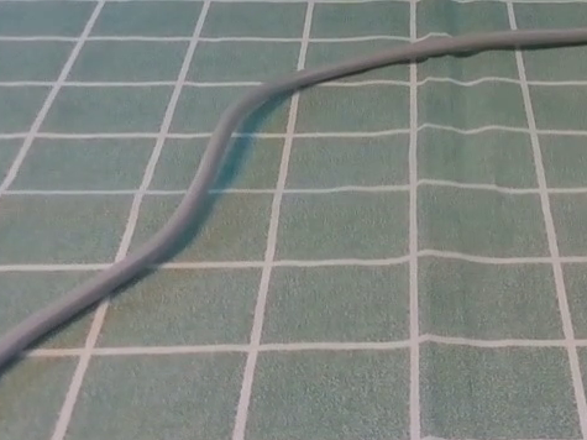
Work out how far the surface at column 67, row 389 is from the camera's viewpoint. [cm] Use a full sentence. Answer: The distance from the camera to the surface at column 67, row 389 comes out to 32.1 cm.
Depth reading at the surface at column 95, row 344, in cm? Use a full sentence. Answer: As far as I can tell, the surface at column 95, row 344 is 33.5 cm from the camera.
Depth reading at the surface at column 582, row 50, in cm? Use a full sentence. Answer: The distance between the lens and the surface at column 582, row 50 is 45.5 cm.
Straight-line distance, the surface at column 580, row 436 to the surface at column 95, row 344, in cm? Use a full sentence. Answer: The real-world distance between the surface at column 580, row 436 and the surface at column 95, row 344 is approximately 14.0 cm.
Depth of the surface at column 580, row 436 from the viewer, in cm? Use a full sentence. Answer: The depth of the surface at column 580, row 436 is 29.1 cm.
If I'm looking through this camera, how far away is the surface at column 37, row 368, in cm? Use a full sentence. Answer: In camera coordinates, the surface at column 37, row 368 has a depth of 32.9 cm.
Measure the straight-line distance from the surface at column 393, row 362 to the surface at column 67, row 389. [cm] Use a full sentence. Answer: The surface at column 393, row 362 and the surface at column 67, row 389 sit about 8.8 cm from each other.
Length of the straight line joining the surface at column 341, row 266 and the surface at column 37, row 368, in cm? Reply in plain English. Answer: Straight-line distance, the surface at column 341, row 266 to the surface at column 37, row 368: 9.2 cm.
